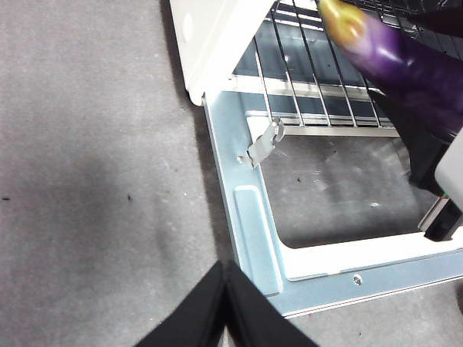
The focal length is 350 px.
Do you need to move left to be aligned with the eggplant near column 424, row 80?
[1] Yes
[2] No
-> 2
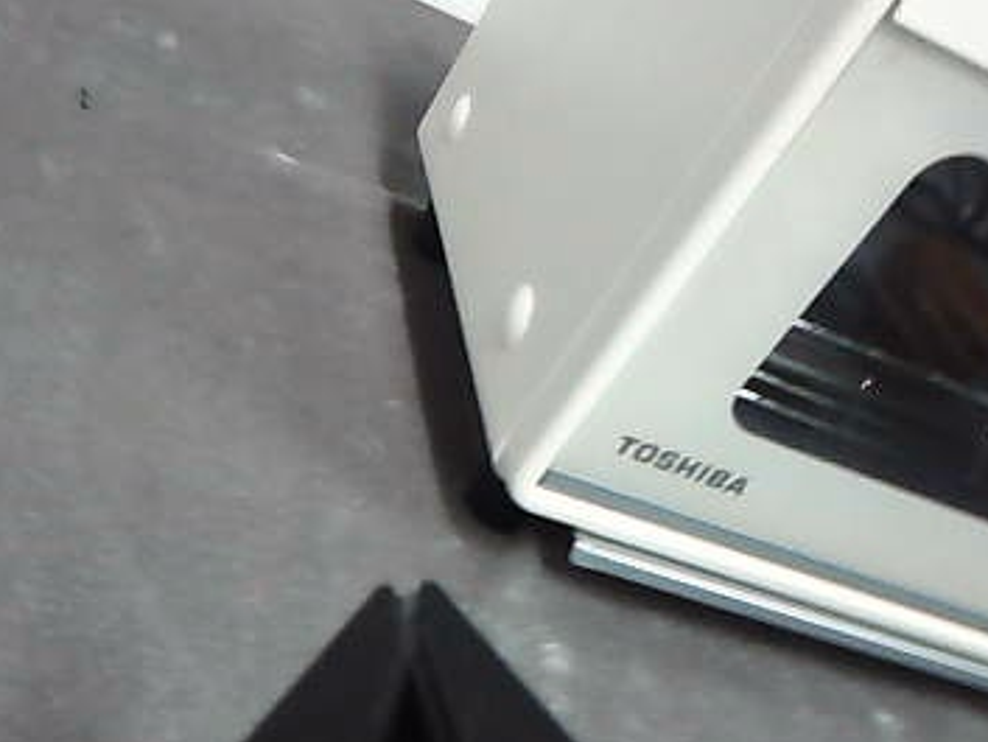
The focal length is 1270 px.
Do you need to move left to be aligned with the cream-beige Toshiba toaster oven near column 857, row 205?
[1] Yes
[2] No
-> 2
